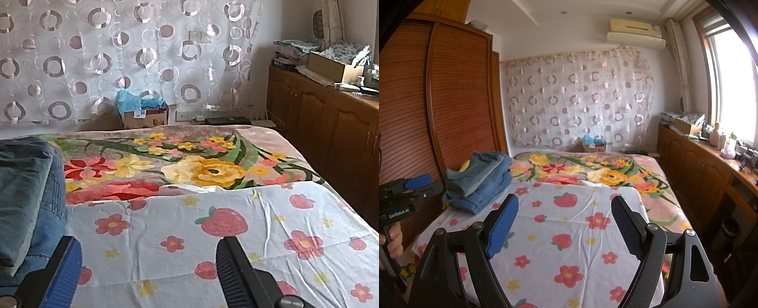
I'd like the distance from the camera to point (91, 192). [metres] Round it.
The distance from the camera to point (91, 192) comes out to 1.0 meters.
quick q: the floral blanket located at (193, 162) farther from cam than point (203, 134)? Write 1 for yes and 0 for no.
0
How far from the camera would you say the strawberry-print sheet located at (179, 283) is in metres? Round it.
Seen from the camera, the strawberry-print sheet located at (179, 283) lies at a depth of 0.4 meters.
